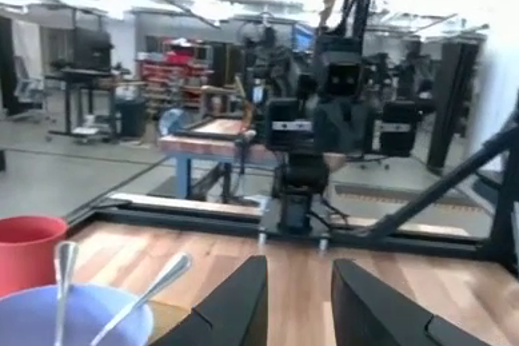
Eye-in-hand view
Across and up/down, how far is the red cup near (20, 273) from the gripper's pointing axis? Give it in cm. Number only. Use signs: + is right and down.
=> (-25.4, 14.9)
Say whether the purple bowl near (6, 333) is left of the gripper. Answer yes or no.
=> yes
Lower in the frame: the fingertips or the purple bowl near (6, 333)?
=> the purple bowl near (6, 333)
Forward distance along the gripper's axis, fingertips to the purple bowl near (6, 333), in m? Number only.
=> 0.205
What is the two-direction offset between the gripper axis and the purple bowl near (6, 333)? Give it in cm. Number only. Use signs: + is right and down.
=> (-23.2, 16.8)
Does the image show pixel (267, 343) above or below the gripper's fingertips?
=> below
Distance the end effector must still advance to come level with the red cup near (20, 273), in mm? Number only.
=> 274
